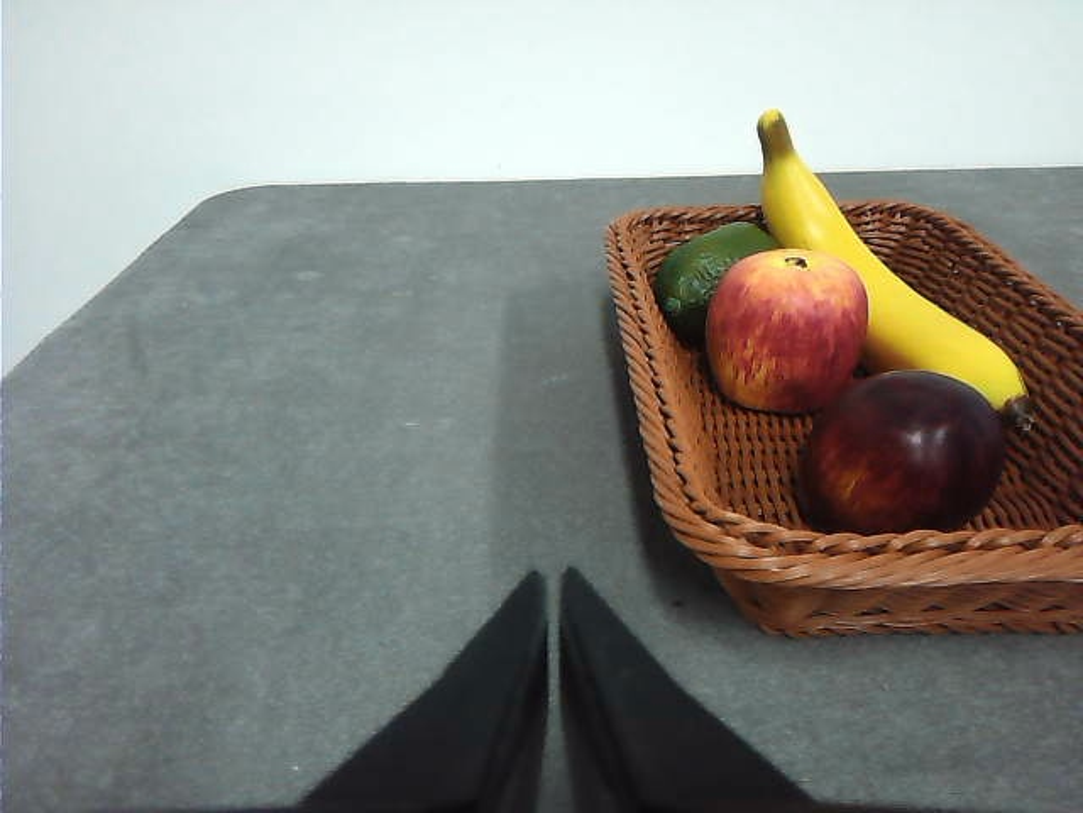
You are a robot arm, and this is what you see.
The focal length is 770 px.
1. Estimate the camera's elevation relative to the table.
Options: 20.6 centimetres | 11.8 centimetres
20.6 centimetres
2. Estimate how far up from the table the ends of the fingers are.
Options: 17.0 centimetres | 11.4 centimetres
11.4 centimetres
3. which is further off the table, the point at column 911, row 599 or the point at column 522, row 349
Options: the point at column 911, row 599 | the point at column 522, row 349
the point at column 911, row 599
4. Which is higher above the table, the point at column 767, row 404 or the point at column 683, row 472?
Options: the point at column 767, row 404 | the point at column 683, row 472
the point at column 683, row 472
